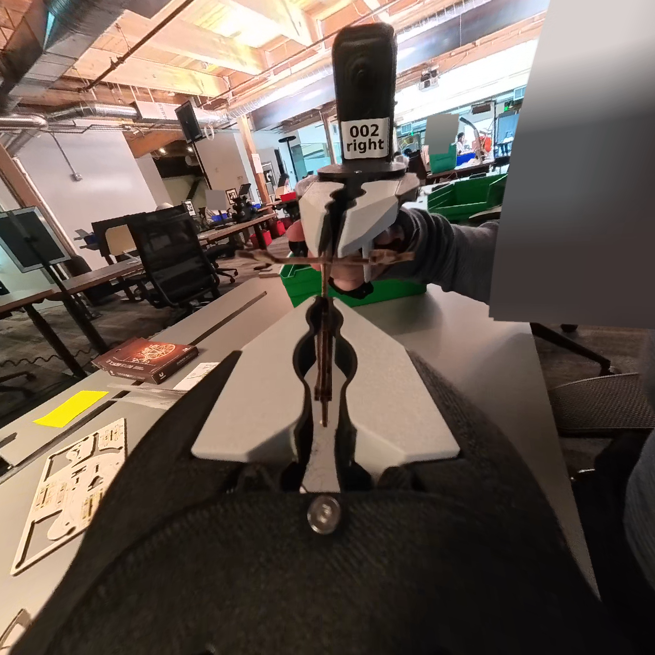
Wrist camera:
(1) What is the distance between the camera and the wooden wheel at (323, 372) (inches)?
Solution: 5.3 in.
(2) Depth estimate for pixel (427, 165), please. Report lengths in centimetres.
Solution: 388.9 cm.
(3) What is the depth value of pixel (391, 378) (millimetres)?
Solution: 85 mm.
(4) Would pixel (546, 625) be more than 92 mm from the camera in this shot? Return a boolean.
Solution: False
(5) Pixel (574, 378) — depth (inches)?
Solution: 43.7 in.
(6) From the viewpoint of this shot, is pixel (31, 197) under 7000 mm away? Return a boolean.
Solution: True
